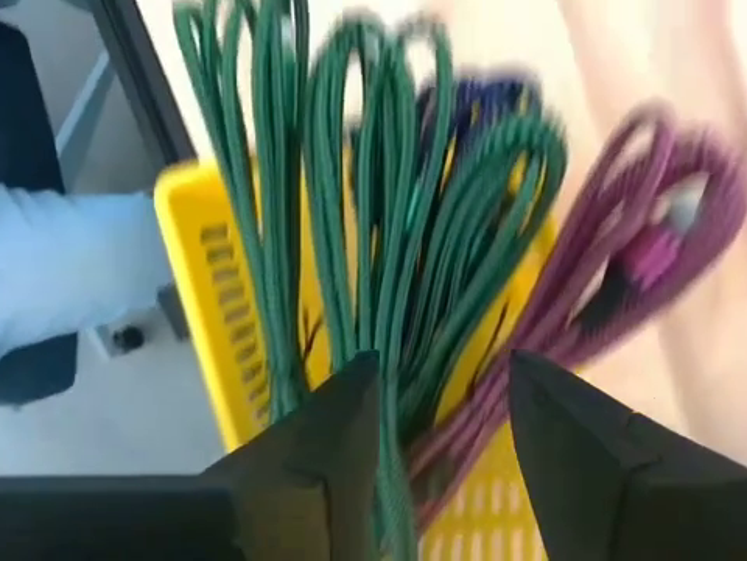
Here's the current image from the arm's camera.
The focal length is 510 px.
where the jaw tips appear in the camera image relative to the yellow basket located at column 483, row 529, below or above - Above.
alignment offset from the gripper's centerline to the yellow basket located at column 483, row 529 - 1.9 centimetres to the right; 9.2 centimetres down.
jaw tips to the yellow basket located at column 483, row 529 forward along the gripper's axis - 4.4 centimetres.
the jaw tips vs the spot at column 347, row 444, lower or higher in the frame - Higher.
